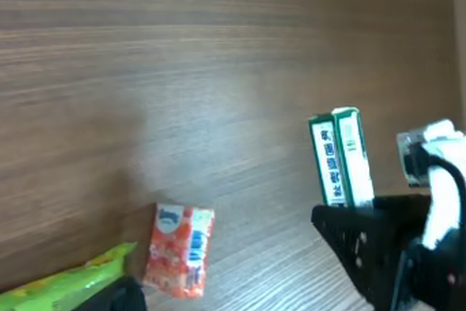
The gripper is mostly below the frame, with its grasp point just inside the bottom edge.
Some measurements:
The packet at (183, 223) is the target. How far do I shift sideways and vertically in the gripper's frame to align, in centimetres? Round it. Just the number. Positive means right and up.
-10, -15

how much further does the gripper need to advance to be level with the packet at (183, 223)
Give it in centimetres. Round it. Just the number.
22

